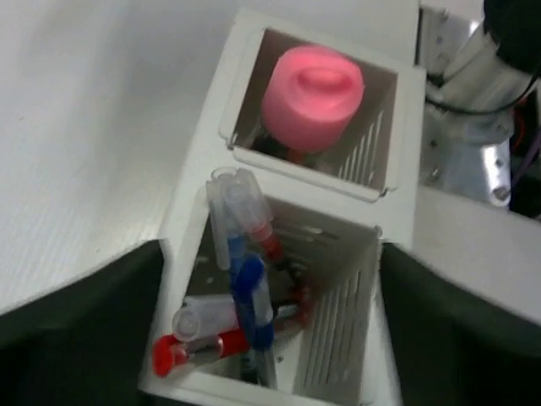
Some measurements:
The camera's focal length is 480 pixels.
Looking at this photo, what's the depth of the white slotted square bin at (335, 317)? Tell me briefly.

Estimated at 23.6 centimetres.

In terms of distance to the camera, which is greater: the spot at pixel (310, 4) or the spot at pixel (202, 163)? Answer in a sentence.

The spot at pixel (310, 4) is further.

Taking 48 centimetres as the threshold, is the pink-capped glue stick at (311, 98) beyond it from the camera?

No

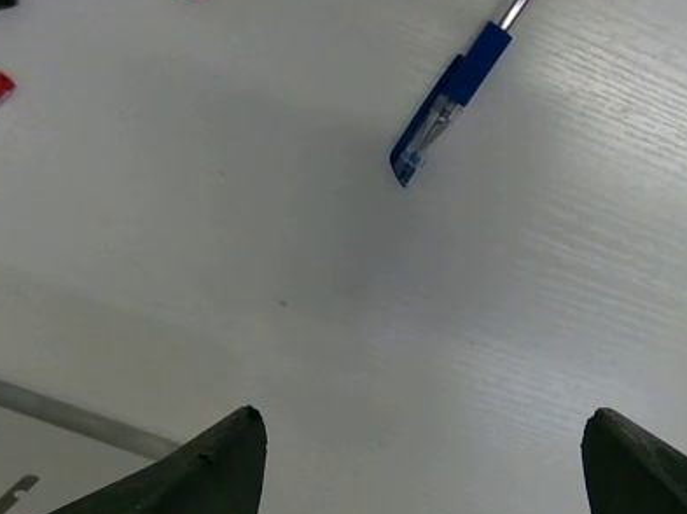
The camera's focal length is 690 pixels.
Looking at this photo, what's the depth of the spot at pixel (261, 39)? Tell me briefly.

Estimated at 26.5 centimetres.

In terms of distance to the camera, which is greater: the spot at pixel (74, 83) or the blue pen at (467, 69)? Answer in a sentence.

The spot at pixel (74, 83) is further.

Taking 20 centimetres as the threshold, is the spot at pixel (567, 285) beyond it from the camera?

Yes

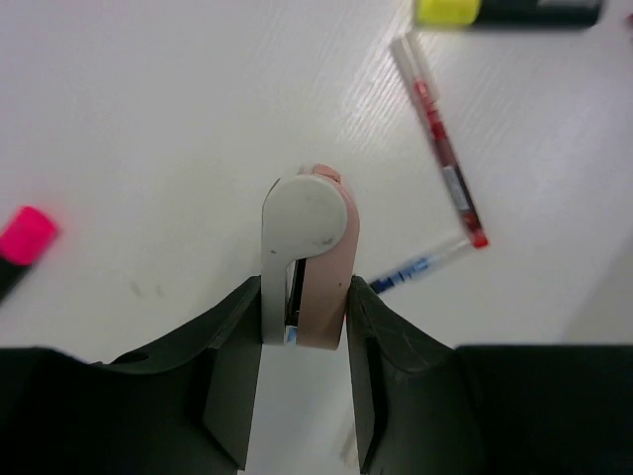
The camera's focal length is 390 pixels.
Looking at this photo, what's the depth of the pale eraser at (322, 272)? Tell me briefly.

Estimated at 12.9 centimetres.

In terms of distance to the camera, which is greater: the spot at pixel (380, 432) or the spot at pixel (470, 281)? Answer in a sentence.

The spot at pixel (470, 281) is further.

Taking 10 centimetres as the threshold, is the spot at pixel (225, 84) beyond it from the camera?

Yes

